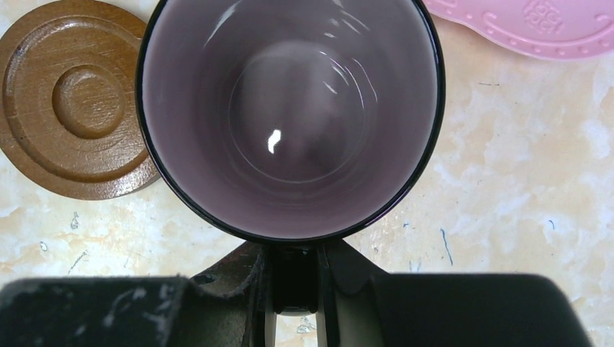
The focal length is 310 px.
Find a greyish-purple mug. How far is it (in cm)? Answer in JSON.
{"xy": [290, 87], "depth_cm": 13.4}
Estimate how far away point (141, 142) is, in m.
0.175
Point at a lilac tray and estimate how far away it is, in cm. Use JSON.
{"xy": [549, 29], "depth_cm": 16.8}
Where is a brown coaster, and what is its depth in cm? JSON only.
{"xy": [71, 140], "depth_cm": 17.5}
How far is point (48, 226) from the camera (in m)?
0.188
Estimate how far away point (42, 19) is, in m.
0.167
